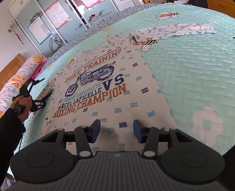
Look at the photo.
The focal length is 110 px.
Pick the nearer of the bed near (x=190, y=73) and the spot at pixel (x=102, y=93).
The bed near (x=190, y=73).
Which of the spot at pixel (x=113, y=12) and the spot at pixel (x=159, y=64) is at the front, depth-wise?
The spot at pixel (x=159, y=64).
Q: distance between the shirt near (x=101, y=91) and the spot at pixel (x=113, y=12) (cm)?
232.1 cm.
Could you tell me how far apart the bed near (x=190, y=73) and the spot at pixel (x=49, y=113) really are (cm)?
39.1 cm.
Which sits further from the lens, the spot at pixel (x=49, y=113) or the shirt near (x=101, y=91)?
The spot at pixel (x=49, y=113).
The spot at pixel (x=148, y=11) — depth (cm)?
60.7 cm.
